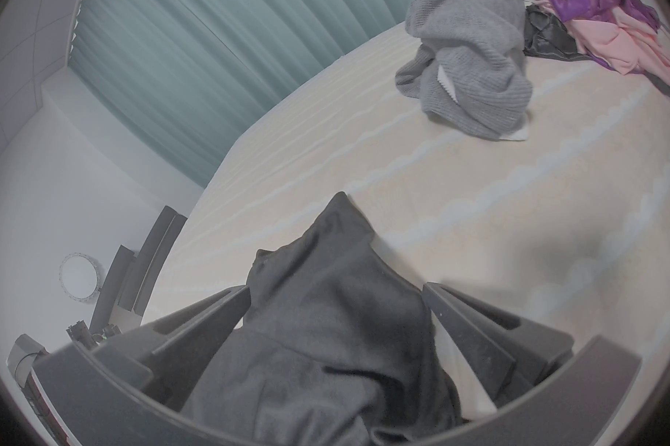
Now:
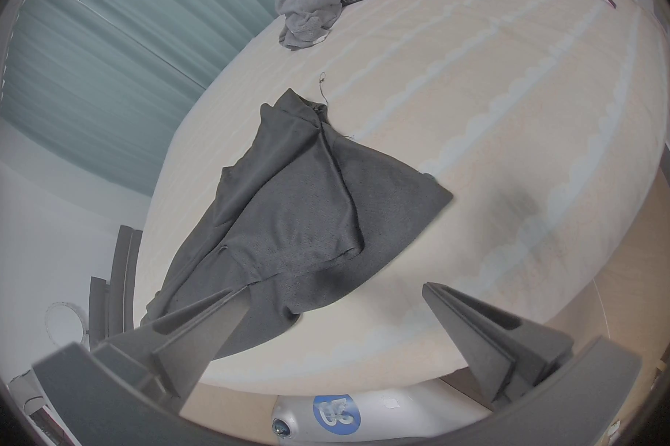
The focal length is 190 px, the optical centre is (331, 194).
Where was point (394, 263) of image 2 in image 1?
out of view
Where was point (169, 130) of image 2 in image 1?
[234, 132]
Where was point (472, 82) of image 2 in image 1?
out of view
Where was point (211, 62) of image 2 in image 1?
[290, 73]
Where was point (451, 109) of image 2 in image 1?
out of view
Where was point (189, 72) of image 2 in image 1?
[265, 78]
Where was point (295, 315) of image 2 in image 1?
out of view
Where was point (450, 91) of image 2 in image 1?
out of view
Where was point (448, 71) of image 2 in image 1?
out of view
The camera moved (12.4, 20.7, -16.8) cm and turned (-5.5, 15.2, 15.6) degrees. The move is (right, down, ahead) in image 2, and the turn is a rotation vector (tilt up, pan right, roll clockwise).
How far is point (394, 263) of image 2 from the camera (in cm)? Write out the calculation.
In image 1: out of view, so can't triangulate
Depth ≈ 11.5 cm
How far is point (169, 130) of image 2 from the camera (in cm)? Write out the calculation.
In image 1: (234, 132)
Lens distortion: too large to triangulate
Depth ≈ 136.3 cm
